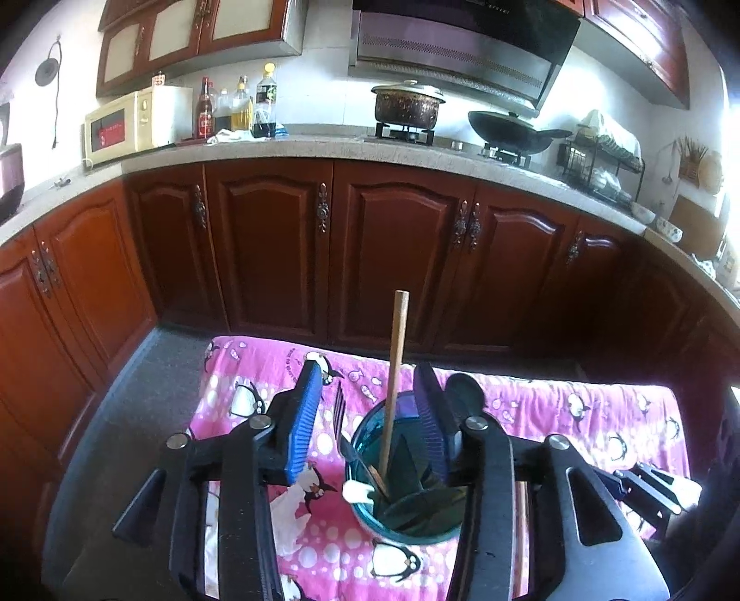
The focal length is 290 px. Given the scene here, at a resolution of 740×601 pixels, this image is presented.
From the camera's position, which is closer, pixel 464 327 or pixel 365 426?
pixel 365 426

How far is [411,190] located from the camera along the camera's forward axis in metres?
0.736

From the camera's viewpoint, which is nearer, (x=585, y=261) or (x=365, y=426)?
(x=365, y=426)

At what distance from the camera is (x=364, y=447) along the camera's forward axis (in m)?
0.208

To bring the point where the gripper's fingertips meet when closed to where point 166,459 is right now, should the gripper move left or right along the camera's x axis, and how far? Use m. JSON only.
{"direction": "left", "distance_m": 0.057}

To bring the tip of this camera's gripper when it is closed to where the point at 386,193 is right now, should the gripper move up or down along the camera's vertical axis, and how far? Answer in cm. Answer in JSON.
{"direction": "up", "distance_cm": 33.6}

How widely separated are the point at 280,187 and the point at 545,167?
4.180ft

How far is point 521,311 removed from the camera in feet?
3.121

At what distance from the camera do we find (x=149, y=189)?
0.715 meters

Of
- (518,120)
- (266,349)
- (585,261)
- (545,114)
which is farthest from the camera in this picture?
(545,114)

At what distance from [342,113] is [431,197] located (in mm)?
692

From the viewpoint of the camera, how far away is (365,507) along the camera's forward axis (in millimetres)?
166

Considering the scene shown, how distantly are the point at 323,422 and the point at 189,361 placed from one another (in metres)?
0.963

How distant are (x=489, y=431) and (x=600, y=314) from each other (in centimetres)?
131.4

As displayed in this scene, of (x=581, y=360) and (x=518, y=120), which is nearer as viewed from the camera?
(x=518, y=120)

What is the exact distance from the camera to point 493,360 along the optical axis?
3.626 ft

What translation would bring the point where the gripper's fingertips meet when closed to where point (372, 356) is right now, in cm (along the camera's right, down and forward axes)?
(2.6, 17.9, 98.4)

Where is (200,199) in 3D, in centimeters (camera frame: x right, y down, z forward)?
(-51.7, -32.4, 74.5)

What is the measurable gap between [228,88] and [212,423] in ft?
3.889

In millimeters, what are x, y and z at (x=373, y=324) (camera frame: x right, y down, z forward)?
(25, 80, 1018)

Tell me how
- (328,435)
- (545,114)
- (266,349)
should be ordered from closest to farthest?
1. (328,435)
2. (266,349)
3. (545,114)

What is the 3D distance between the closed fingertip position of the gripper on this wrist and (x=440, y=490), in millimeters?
149

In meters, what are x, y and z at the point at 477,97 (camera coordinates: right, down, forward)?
(0.503, -0.920, 0.962)

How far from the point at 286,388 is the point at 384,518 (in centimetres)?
20.3

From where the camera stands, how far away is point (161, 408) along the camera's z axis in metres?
0.797

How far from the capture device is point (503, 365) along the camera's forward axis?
111.0 centimetres

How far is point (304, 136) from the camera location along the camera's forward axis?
2.644 feet
